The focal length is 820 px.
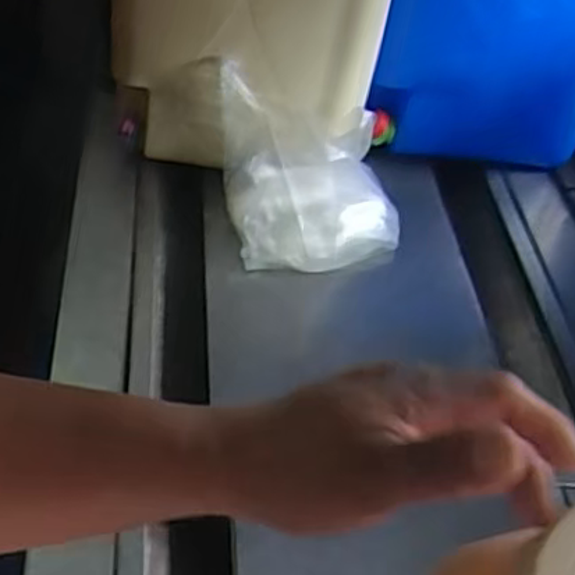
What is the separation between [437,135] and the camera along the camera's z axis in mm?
1120

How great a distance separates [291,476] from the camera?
0.31 m

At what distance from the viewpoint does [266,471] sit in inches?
12.27

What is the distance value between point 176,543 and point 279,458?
49.6 centimetres

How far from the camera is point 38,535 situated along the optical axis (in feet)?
1.10

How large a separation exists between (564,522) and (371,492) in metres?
0.08

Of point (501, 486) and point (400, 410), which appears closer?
point (501, 486)

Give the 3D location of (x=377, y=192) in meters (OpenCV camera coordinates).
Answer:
(0.110, -0.116, 1.008)

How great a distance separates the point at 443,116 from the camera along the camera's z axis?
1.10 meters

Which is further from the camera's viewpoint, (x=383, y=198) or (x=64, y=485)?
(x=383, y=198)

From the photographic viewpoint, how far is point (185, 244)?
1.11 meters

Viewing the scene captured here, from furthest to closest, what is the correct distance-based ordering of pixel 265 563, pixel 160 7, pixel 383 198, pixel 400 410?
pixel 383 198
pixel 160 7
pixel 265 563
pixel 400 410

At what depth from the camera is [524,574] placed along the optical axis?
0.33 metres

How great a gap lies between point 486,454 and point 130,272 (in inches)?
31.70

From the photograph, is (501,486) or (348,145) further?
(348,145)

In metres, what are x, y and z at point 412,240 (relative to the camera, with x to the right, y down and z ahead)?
(0.159, -0.061, 1.061)

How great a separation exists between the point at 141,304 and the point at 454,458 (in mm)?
766

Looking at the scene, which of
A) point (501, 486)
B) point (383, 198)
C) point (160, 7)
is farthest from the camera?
point (383, 198)

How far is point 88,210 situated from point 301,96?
1.065 ft

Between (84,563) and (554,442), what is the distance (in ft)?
1.92

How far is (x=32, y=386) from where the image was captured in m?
0.34

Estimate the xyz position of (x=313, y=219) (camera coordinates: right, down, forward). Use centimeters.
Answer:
(3.1, -8.1, 97.9)

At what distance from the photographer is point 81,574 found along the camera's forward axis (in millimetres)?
788
